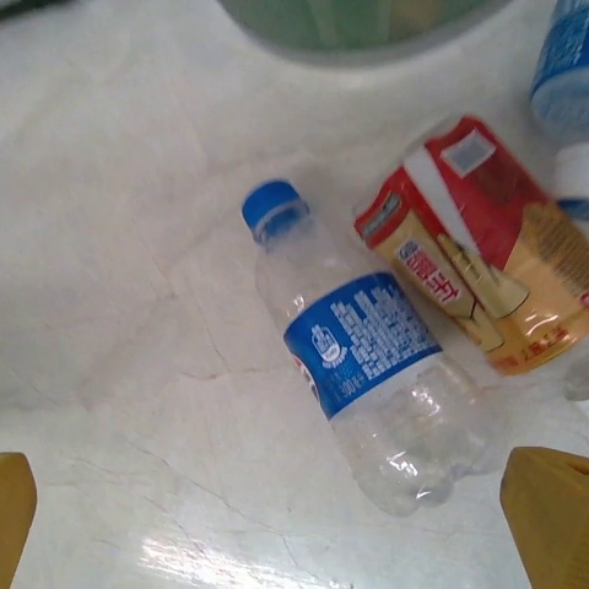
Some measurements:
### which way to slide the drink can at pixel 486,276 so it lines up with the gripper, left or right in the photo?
Left

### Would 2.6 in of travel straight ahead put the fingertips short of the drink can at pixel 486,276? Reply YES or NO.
YES

